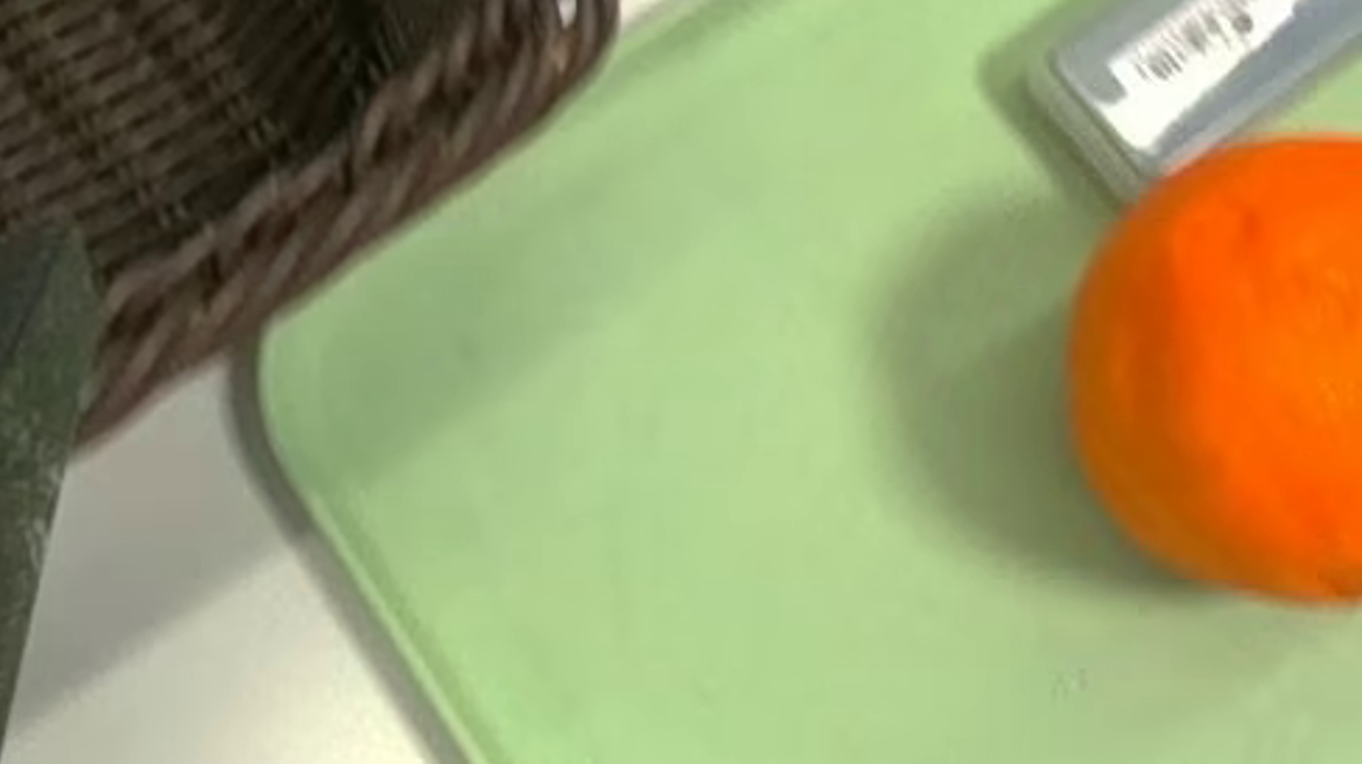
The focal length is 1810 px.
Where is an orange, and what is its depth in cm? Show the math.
Location: (1254, 449)
Edges: (1237, 585), (1327, 137)
Size in the image = sqrt((1327 - 1237)^2 + (585 - 137)^2) = 457 px
Physical size: about 6.9 cm
Distance from the camera = focal length * physical size / size in the image = 1810 * 6.9 / 457 = 27.3 cm
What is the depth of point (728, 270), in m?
0.339
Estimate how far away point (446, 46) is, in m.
0.245
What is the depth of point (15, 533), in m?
0.105
